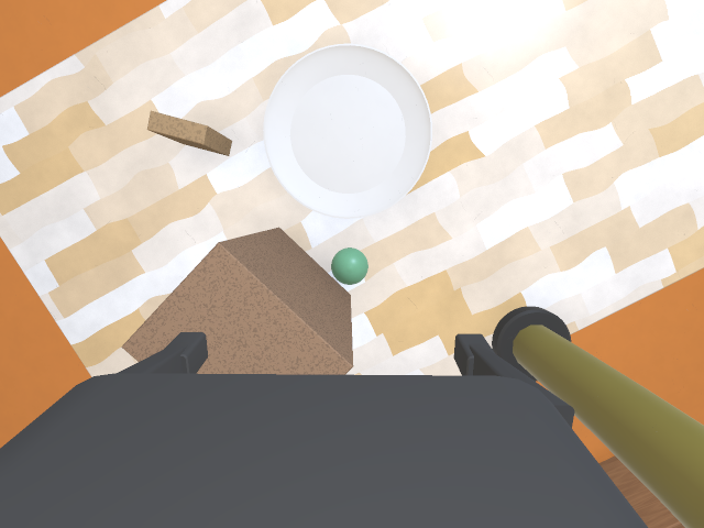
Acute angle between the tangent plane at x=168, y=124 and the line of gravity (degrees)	90°
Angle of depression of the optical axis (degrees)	82°
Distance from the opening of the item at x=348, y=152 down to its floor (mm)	10 millimeters
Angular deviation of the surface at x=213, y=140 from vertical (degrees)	0°
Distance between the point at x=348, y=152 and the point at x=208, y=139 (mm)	154 millimeters
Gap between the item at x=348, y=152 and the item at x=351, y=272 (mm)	34 millimeters
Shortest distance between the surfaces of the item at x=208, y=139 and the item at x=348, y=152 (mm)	39 millimeters
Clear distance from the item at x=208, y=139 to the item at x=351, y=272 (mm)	167 millimeters
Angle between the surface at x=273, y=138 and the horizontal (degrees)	22°
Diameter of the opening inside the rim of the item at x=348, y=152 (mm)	186 millimeters
